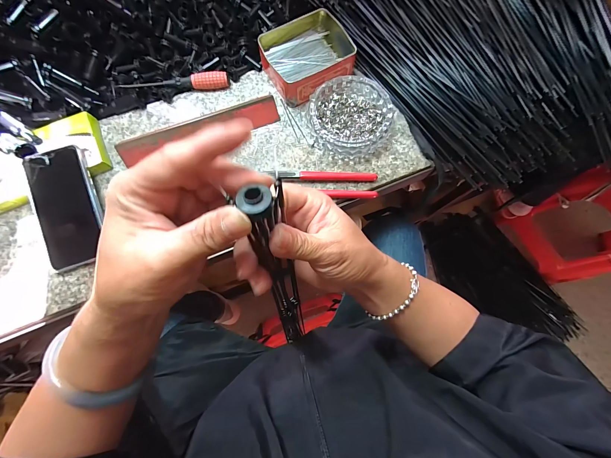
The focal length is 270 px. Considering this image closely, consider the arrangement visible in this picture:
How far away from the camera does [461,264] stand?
1.079 metres

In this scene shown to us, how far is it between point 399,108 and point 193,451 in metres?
0.481

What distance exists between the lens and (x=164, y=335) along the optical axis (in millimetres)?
455

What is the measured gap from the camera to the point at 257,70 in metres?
0.433

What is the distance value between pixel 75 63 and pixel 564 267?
60.42 inches

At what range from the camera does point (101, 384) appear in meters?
0.179

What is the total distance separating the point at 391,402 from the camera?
0.740ft

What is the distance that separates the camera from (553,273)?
41.69 inches

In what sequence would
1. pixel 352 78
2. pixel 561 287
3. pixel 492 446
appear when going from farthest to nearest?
pixel 561 287 → pixel 352 78 → pixel 492 446

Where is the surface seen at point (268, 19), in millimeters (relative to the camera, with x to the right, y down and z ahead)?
(-60, -343, 437)

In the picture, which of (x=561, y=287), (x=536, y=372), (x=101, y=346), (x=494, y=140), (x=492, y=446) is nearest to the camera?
(x=101, y=346)

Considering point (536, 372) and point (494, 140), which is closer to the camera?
point (536, 372)

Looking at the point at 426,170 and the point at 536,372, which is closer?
the point at 536,372

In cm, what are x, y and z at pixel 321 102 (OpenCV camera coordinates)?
(2.3, -18.6, 39.3)

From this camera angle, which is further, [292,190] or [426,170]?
[426,170]

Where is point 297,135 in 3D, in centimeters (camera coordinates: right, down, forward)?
(-1.2, -14.1, 40.2)

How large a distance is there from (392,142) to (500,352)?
0.962 feet

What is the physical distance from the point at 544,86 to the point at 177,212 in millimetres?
489

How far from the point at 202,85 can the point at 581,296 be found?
160.1 centimetres

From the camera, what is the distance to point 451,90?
1.274 feet

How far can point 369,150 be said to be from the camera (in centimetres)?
38.8

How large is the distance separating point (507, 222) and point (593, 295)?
462 millimetres

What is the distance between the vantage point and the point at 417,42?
40.1 cm
